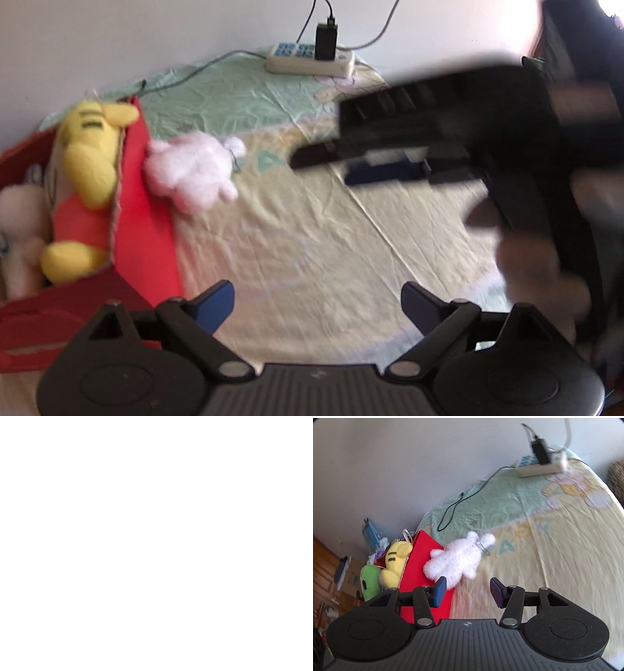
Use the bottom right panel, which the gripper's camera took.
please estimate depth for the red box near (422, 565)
10.4 inches.
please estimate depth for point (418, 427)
15.8 inches.
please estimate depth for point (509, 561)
10.7 inches.
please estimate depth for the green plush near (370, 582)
12.4 inches.
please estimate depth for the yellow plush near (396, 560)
9.2 inches.
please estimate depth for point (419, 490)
26.0 inches.
